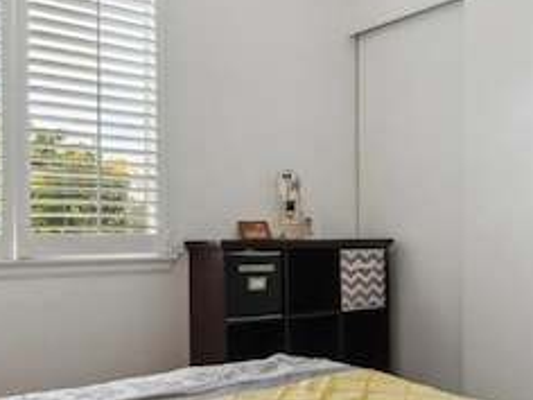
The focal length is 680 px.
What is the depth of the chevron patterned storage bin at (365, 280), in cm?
330.5
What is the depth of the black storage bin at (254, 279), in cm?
293.4
